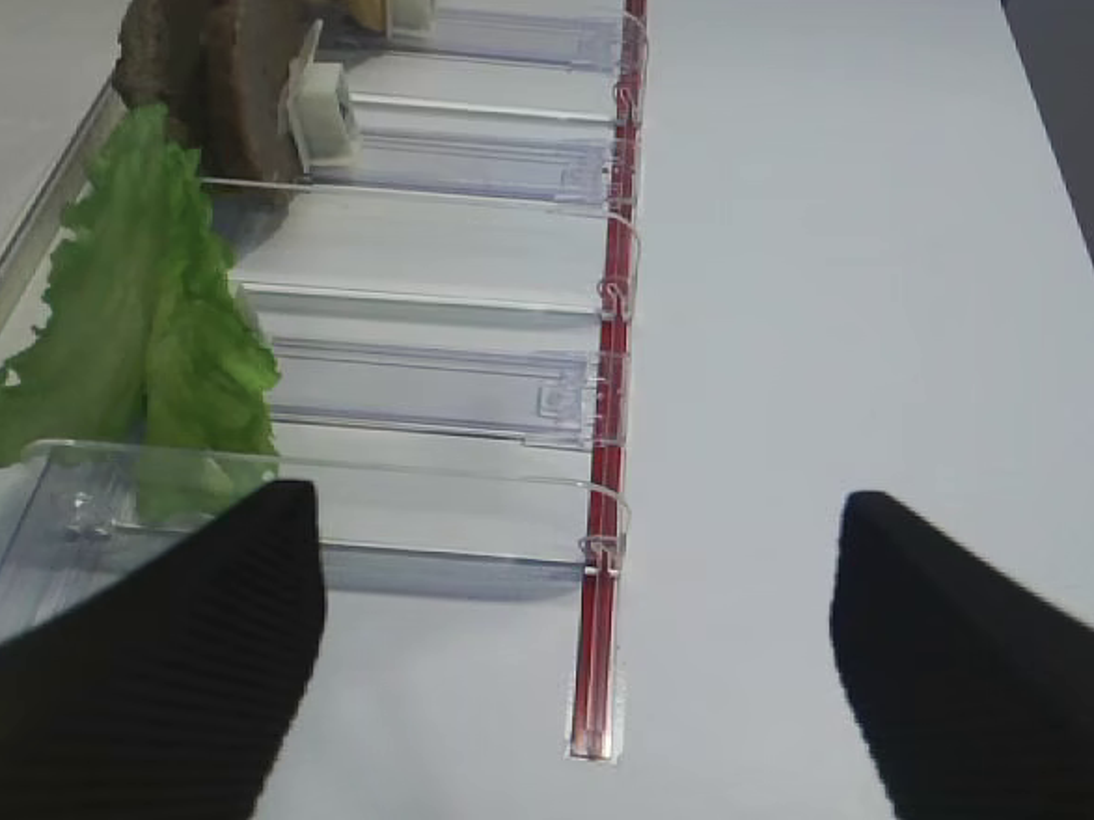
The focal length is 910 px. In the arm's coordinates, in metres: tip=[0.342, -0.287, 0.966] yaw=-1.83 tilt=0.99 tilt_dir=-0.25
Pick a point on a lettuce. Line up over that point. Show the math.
Lettuce: at (150, 327)
Spot straight below the gripper: (590, 776)
Gap right in the image: about -0.132 m
Gap up in the image: about 0.113 m
Image right, in the arm's axes = (cos(yaw), sin(yaw)) = (cos(-1.83), sin(-1.83)) = (-0.256, -0.967)
Image up, in the arm's axes = (-sin(yaw), cos(yaw)) = (0.967, -0.256)
Move = gap right * image right + gap up * image up = -0.132 * (-0.256, -0.967) + 0.113 * (0.967, -0.256) = (0.143, 0.099) m
Goal = tip + move = (0.342, -0.287) + (0.143, 0.099) = (0.485, -0.188) m
Length of the move = sqrt(0.143^2 + 0.099^2) = 0.174 m
Lined up before moving (within 0.02 m)? 0.174 >= 0.02, so no
